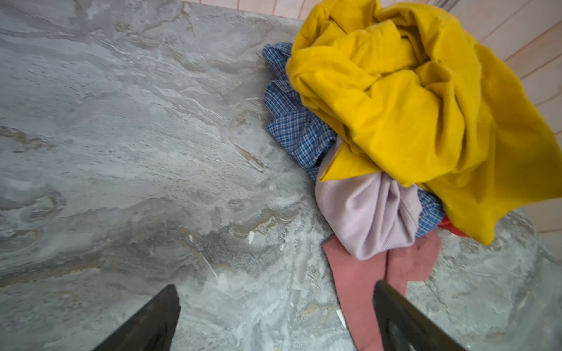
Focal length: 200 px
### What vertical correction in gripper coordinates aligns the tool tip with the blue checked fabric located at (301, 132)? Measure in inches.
up: 1.2

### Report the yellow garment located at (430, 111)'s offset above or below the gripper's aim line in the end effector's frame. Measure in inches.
up: 2.4

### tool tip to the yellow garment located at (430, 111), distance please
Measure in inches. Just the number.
7.7

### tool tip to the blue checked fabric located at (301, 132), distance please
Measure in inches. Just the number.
7.0

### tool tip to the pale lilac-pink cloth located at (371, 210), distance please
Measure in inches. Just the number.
6.1

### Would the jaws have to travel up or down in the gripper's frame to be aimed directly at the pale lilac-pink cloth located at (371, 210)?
down

